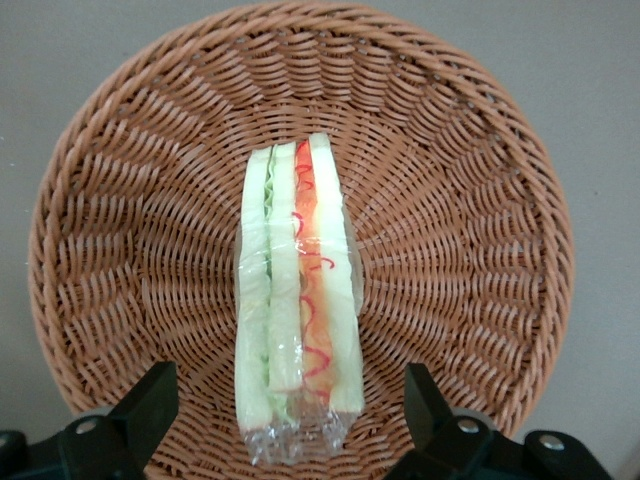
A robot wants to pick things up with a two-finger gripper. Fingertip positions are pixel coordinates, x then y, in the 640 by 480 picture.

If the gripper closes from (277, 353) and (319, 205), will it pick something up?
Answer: No

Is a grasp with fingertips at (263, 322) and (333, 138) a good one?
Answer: No

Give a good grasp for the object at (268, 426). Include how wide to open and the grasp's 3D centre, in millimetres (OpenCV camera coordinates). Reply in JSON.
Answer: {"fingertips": [[211, 294], [385, 274]], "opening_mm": 76, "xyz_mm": [-11, 17, 168]}

